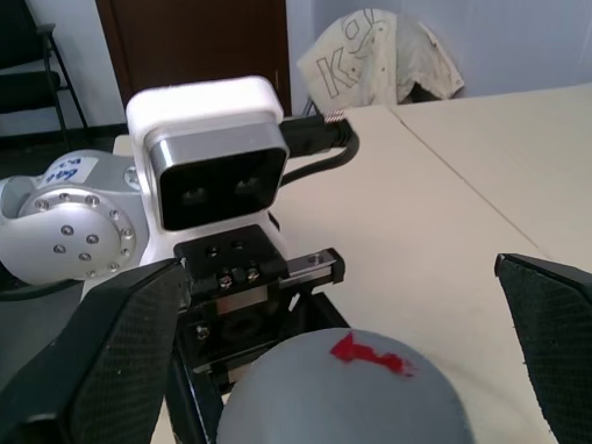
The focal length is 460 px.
Depth to the point at (152,266), please. Answer in centimetres. Roughly is fine. Answer: 9 centimetres
Along the camera's viewing axis, how much farther is the point at (511,229) than the point at (182,291)? Answer in centimetres. Roughly is fine. Answer: 34 centimetres
Tell me how far into the scene the point at (127,335) sits, measured from the camera. Answer in centimetres. Roughly is fine. Answer: 7 centimetres
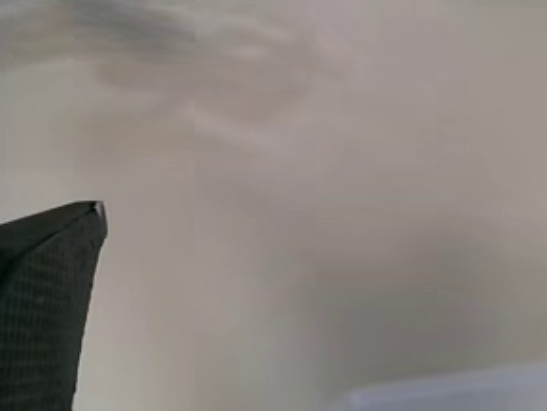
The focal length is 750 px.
Depth to the point at (309,302), please. Answer in centimetres. Roughly is fine. Answer: 30 centimetres
Along the camera's viewing axis, how much farther is the point at (292,230) than the point at (332,355)? Answer in centimetres. Roughly is fine. Answer: 5 centimetres
Tell me how far into the scene the point at (506,10) sits, measured from the camera. Answer in centimetres. Roughly is fine. Answer: 47 centimetres
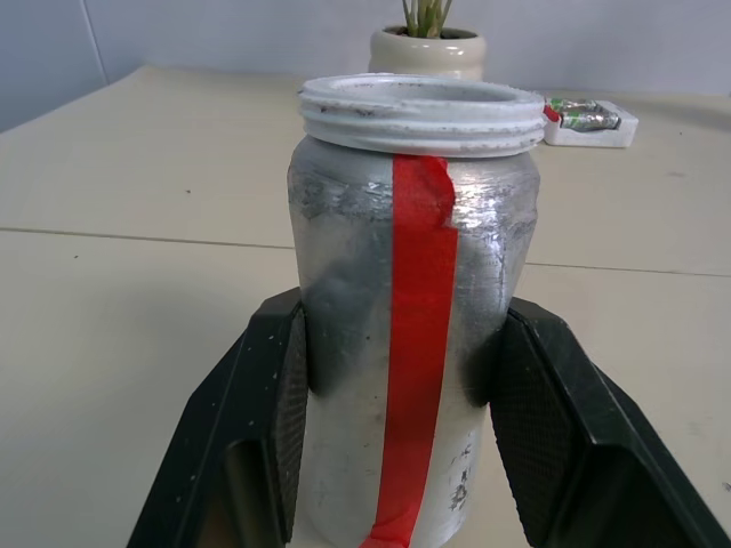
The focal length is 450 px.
Depth to the open-topped jar seen at (414,343), please. Answer in centimetres. Roughly is fine. Answer: 7 centimetres
Along the camera's viewing axis, how much farther is the point at (665,175) than the point at (359,285)? Answer in centimetres. Roughly is fine. Answer: 28 centimetres
Tell me how far into the scene the point at (438,331) sits, measured from the camera. Answer in centimetres. Roughly is fine. Answer: 7 centimetres
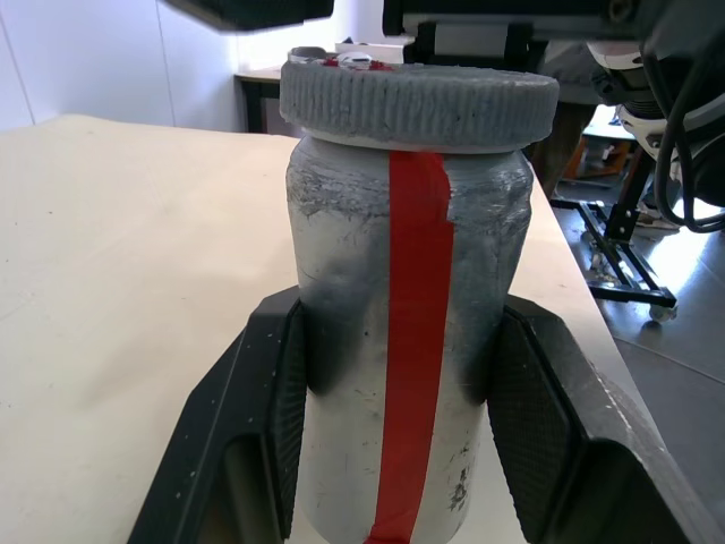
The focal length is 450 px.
Depth to the silver jar seen at (341,341), please. Answer in centimetres. Roughly is fine. Answer: 8 centimetres
Along the camera's viewing axis, how much farther is the point at (108,379) than the point at (355,493)? Answer in centimetres. Roughly is fine. Answer: 14 centimetres
Tell me how far into the scene the point at (310,92) sits, measured from the camera. Answer in centimetres. Roughly is fine. Answer: 7 centimetres
